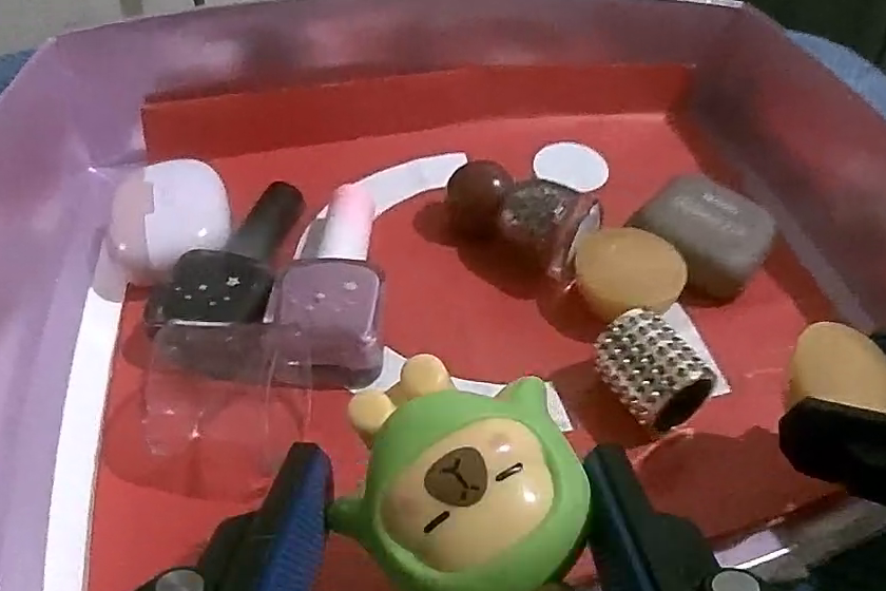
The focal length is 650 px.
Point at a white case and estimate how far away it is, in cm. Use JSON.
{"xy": [169, 217], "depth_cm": 20.3}
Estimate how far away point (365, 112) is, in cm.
26.8
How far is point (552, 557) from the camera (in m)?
0.096
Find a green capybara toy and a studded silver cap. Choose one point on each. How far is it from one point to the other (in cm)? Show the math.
Green capybara toy: at (473, 518), depth ≈ 9.6 cm
Studded silver cap: at (652, 376), depth ≈ 17.0 cm
Difference in the image plane ≈ 5.2 cm
Depth difference = 17.0 - 9.6 = 7.4 cm
Distance = sqrt(difference in the image plane^2 + depth difference^2) = sqrt(5.2^2 + 7.4^2) = 9.0 cm
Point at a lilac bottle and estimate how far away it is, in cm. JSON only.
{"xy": [327, 297], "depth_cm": 18.6}
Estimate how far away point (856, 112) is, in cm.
21.3
